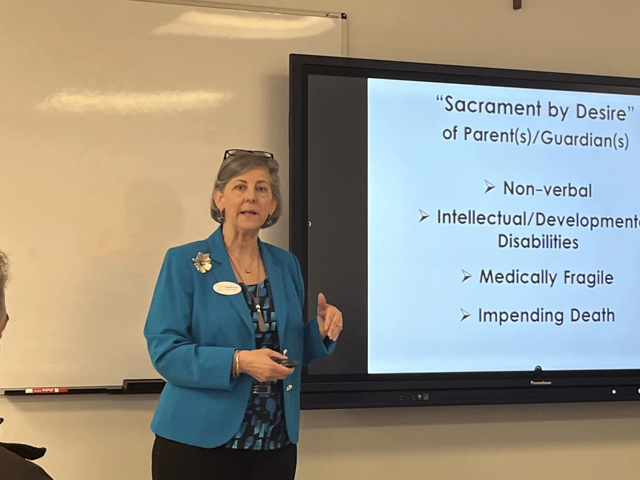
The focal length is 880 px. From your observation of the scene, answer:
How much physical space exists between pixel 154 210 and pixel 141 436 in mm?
878

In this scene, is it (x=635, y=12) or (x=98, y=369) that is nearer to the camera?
(x=98, y=369)

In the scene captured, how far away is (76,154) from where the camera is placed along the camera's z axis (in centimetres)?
337

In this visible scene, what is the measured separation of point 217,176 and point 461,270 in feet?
3.93

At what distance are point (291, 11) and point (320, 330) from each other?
4.83 ft

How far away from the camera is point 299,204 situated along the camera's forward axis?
348 cm

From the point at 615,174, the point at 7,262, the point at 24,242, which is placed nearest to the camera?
the point at 7,262

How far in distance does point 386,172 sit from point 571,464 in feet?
5.02

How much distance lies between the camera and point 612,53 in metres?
4.04

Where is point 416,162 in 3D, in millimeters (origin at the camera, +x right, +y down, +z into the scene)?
(402, -325, 3671)

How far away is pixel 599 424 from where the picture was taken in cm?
390

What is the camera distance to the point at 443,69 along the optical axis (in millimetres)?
3687

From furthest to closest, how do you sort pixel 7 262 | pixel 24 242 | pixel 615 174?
pixel 615 174
pixel 24 242
pixel 7 262

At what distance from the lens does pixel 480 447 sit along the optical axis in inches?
148

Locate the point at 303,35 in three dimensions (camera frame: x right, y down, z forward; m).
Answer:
(-0.07, -0.85, 3.67)

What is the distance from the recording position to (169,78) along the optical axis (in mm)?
3478

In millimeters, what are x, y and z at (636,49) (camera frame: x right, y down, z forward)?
(1469, -885, 4070)

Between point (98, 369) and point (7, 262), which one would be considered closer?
point (7, 262)

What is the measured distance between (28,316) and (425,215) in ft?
5.34

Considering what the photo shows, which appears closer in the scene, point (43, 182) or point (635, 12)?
point (43, 182)

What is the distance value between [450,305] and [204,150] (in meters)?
1.21

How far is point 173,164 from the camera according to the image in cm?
347

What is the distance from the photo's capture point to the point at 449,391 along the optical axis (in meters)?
3.62
